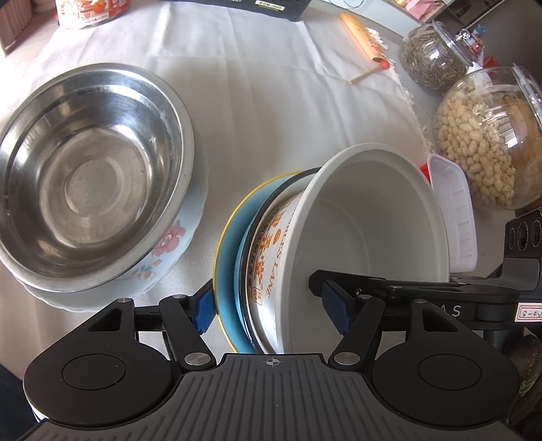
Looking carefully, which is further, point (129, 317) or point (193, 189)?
point (193, 189)

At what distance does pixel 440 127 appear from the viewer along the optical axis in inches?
14.53

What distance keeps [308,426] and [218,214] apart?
0.194 metres

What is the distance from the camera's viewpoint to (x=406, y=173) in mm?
138

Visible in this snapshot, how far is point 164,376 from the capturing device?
1.97 inches

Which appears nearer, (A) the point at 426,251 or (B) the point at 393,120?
(A) the point at 426,251

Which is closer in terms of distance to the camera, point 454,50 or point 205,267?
point 205,267

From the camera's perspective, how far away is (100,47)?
0.664 feet

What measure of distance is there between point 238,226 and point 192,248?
0.299ft

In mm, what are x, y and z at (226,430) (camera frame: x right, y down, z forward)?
(-9, 40, 36)

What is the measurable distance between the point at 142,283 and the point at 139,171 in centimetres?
9.8

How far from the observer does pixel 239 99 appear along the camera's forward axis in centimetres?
25.4

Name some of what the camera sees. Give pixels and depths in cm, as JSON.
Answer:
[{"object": "blue plate", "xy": [227, 271], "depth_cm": 11.9}, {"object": "steel bowl", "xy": [88, 169], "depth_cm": 17.1}, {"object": "white paper bowl", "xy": [366, 217], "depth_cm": 16.9}, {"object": "white cloth", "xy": [271, 84], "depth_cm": 27.5}, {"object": "floral bowl", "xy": [169, 244], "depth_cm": 16.0}, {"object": "white plastic tray", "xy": [454, 217], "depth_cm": 34.7}]

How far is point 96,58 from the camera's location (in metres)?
0.199

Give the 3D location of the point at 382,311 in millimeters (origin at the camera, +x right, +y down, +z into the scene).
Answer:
(42, 33, 85)

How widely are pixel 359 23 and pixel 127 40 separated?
46.0 centimetres

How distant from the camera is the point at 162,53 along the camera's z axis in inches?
9.14

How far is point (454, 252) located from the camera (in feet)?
1.096
